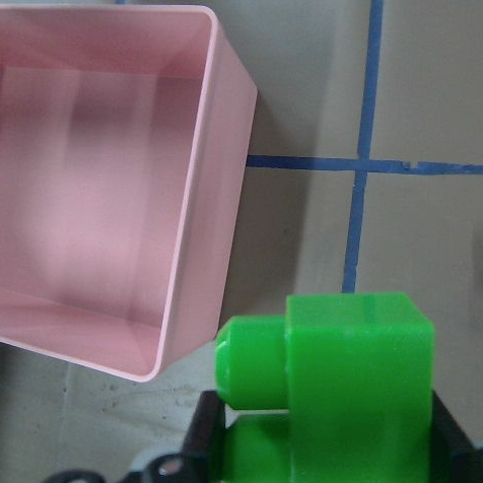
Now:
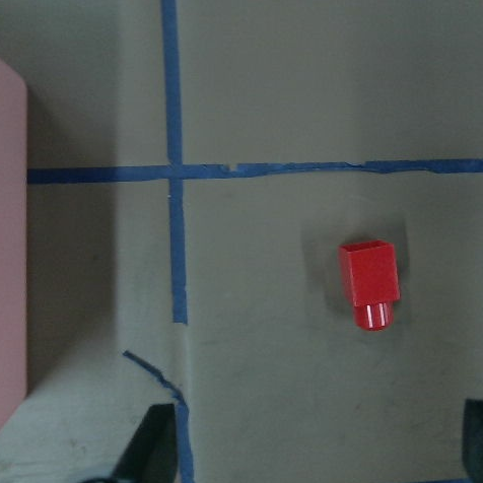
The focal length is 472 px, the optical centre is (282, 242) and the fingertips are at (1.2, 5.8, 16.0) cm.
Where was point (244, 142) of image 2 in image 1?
[427, 143]
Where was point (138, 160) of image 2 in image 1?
[332, 153]
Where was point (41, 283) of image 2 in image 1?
[242, 246]
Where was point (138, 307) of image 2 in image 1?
[314, 279]
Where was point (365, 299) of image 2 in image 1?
out of view
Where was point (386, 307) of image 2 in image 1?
out of view
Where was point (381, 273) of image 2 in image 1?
out of view
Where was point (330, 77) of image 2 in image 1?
out of view
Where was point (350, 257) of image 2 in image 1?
out of view
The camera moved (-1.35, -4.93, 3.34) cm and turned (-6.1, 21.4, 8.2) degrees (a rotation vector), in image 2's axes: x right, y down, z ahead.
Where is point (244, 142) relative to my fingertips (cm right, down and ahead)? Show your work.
Match in image 1: (427, 143)
Lens distortion: small
With the camera's turn undone = (427, 143) rotated by (6.1, -21.4, -8.2) degrees = (229, 86)
Shift in y = 86 - 142 = -56 px
Pixels from centre = 86 - 242 = -156 px
Depth = (focal length · move down - pixels from centre · move ahead) / shift = (472 · (-4.93) - (-156) · 3.34) / (-56) = (-2326.96 - (-521.04)) / (-56) = -1805.92 / (-56) = 32.2 cm
Right of the camera = (x - centre x) · depth / focal length = (244 - 282) · 32.2 / 472 = -2.6 cm
Down from the camera = (y - centre y) · depth / focal length = (142 - 242) · 32.2 / 472 = -6.8 cm
From the fingertips = (right, down, depth) - fingertips = (-2.6, -6.8, 32.2) - (1.2, 5.8, 16.0) = (-3.8, -12.6, 16.2) cm
Would closing now pinch that exact spot? no
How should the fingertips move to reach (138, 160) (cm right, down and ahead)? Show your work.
Match in image 1: (332, 153)
Lens distortion: small
With the camera's turn undone = (332, 153) rotated by (6.1, -21.4, -8.2) degrees = (133, 101)
Shift in y = 101 - 160 = -59 px
Pixels from centre = 101 - 242 = -141 px
Depth = (focal length · move down - pixels from centre · move ahead) / shift = (472 · (-4.93) - (-141) · 3.34) / (-59) = (-2326.96 - (-470.94)) / (-59) = -1856.02 / (-59) = 31.5 cm
Right of the camera = (x - centre x) · depth / focal length = (138 - 282) · 31.5 / 472 = -9.6 cm
Down from the camera = (y - centre y) · depth / focal length = (160 - 242) · 31.5 / 472 = -5.5 cm
From the fingertips = (right, down, depth) - fingertips = (-9.6, -5.5, 31.5) - (1.2, 5.8, 16.0) = (-10.8, -11.3, 15.5) cm
Would closing now pinch that exact spot? no
